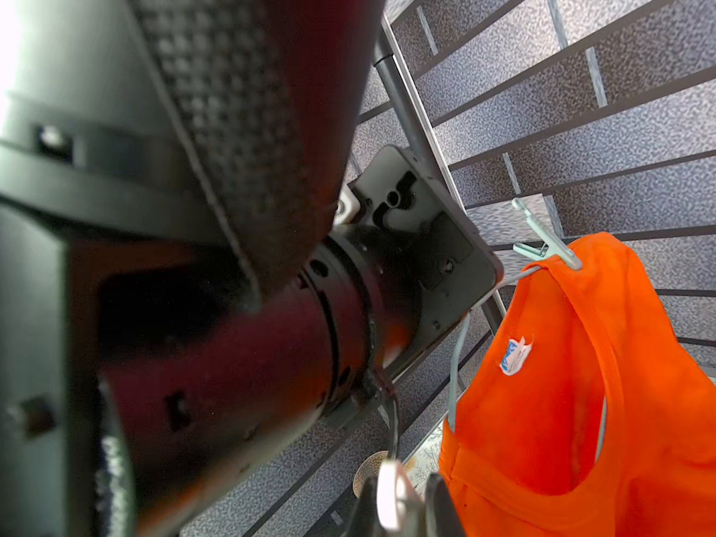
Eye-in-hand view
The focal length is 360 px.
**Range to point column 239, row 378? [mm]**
68

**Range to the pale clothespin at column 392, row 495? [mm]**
78

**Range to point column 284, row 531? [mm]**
610

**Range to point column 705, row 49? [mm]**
362

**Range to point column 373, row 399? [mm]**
111

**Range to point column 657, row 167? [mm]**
444

